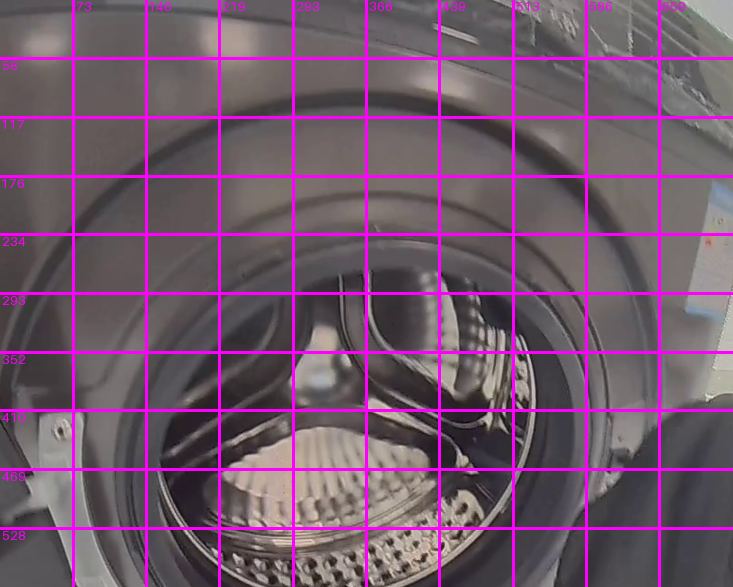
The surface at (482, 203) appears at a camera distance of 27.0 cm.
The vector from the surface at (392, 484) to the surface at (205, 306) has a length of 44.0 cm.
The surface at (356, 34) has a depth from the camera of 22.9 cm.
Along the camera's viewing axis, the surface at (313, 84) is 23.1 cm out.
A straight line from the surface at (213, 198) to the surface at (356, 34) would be 10.0 cm long.
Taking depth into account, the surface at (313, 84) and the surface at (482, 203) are 11.0 cm apart.
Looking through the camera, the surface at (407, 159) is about 25.6 cm away.
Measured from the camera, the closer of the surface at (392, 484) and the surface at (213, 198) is the surface at (213, 198).
